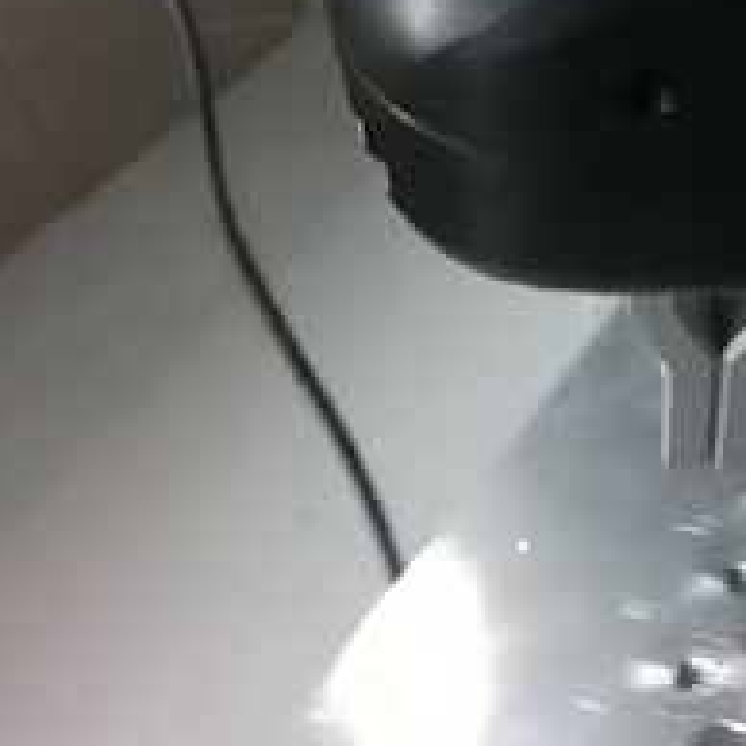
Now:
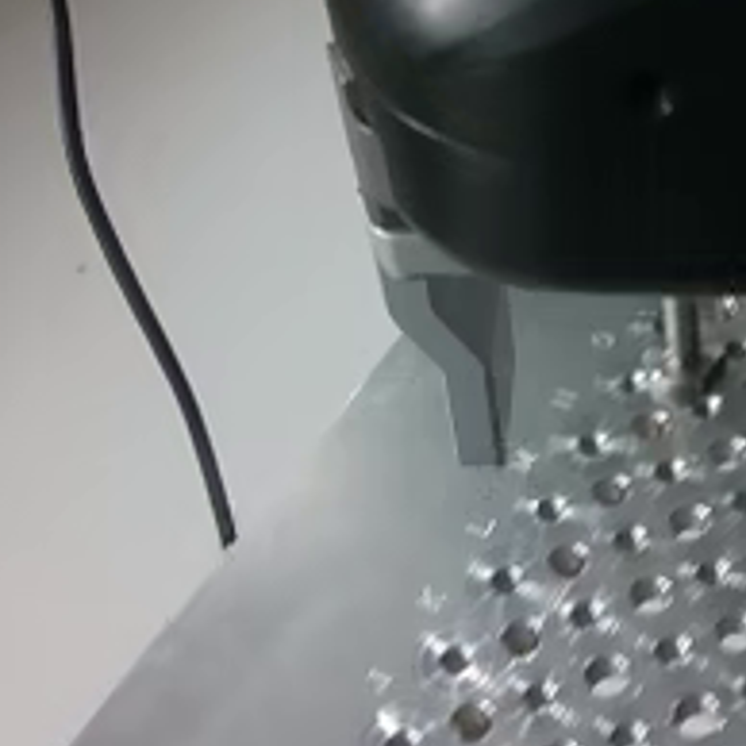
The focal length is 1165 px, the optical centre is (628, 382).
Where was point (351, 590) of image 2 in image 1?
[537, 615]
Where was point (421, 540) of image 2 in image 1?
[618, 551]
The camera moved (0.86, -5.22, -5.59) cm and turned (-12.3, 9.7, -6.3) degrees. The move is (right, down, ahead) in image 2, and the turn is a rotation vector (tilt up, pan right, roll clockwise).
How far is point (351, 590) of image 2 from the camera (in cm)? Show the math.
In image 1: (537, 615)
Lens distortion: small
With the camera's turn undone = (537, 615) rotated by (12.3, -9.7, 6.3) degrees = (325, 342)
Parallax in y = 342 - 590 = -248 px
Pixels from centre = 342 - 382 = -40 px
Depth = (focal length * move down - pixels from centre * move ahead) / parallax = (1165 * (-5.22) - (-40) * (-5.59)) / (-248) = (-6081.3 - 223.6) / (-248) = -6304.9 / (-248) = 25.4 cm
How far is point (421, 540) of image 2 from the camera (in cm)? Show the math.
In image 1: (618, 551)
Lens distortion: small
With the camera's turn undone = (618, 551) rotated by (12.3, -9.7, 6.3) degrees = (414, 287)
Parallax in y = 287 - 540 = -253 px
Pixels from centre = 287 - 382 = -95 px
Depth = (focal length * move down - pixels from centre * move ahead) / parallax = (1165 * (-5.22) - (-95) * (-5.59)) / (-253) = (-6081.3 - 531.05) / (-253) = -6612.35 / (-253) = 26.1 cm
